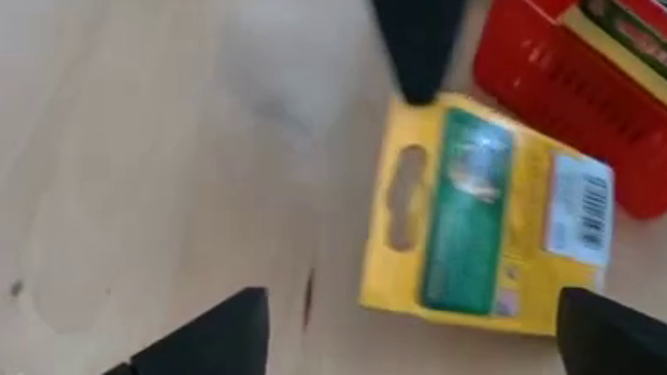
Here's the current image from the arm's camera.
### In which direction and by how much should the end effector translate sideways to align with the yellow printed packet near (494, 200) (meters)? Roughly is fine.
0.03 meters right, roughly.

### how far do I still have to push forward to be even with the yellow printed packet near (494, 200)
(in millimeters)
Approx. 83 millimeters.

